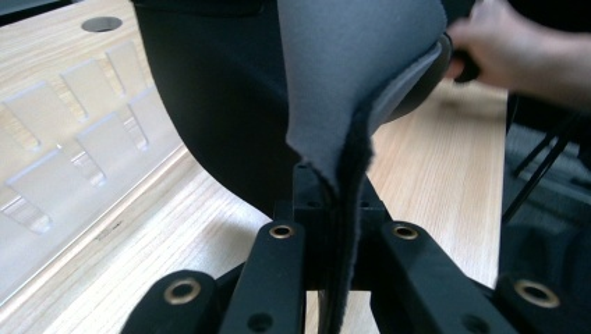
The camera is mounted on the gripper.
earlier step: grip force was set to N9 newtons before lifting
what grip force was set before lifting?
N9 newtons
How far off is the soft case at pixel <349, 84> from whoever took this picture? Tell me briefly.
The camera sees the soft case at pixel <349, 84> at a depth of 2.6 inches.
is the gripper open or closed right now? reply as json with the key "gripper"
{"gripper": "closed"}
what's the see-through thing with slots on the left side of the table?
a clear plastic slotted piece
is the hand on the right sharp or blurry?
blurry
